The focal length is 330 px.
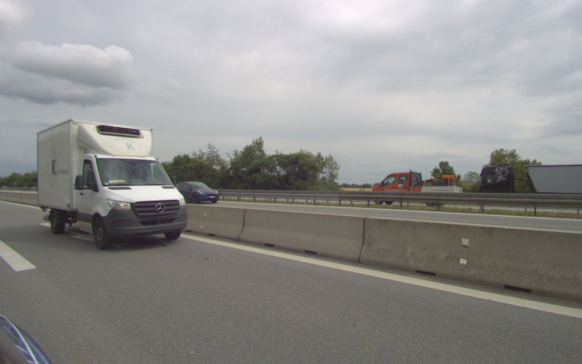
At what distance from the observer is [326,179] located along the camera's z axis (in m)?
70.7

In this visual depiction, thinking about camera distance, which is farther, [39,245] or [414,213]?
[414,213]

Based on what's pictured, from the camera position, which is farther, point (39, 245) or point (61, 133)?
point (61, 133)

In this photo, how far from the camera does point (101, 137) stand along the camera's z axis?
388 inches

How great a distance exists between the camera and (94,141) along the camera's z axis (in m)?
10.0

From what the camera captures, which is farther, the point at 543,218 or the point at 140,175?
the point at 543,218

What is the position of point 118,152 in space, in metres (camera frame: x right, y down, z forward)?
(-5.32, -0.89, 9.93)

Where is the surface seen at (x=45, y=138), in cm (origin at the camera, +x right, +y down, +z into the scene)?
(-755, -129, 985)

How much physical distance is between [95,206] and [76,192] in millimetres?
731

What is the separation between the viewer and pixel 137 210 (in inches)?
339

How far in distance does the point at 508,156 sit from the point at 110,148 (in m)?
67.8

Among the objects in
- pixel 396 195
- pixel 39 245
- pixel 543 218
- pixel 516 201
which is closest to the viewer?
pixel 39 245

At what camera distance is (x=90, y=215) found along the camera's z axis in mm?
7961

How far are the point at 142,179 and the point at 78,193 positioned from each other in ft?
5.97

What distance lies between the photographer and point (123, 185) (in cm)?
906

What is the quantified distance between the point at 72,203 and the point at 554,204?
57.7ft

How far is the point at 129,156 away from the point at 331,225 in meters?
7.75

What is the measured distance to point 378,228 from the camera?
19.6ft

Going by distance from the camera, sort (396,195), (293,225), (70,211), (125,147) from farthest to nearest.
(396,195) > (125,147) > (70,211) > (293,225)

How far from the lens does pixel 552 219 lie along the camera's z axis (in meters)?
12.9

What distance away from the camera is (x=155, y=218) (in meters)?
9.06

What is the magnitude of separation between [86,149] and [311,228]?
7.02 m

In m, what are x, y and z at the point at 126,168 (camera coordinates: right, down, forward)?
(-5.41, -0.42, 10.61)
